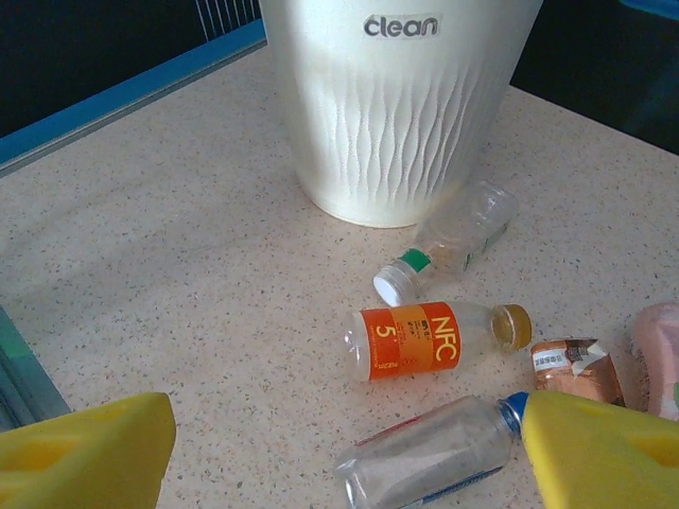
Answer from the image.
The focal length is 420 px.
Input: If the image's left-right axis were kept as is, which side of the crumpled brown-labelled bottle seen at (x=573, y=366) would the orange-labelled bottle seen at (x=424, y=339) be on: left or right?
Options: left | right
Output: left
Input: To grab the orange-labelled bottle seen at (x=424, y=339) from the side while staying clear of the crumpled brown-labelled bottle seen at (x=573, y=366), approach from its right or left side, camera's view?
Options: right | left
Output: left
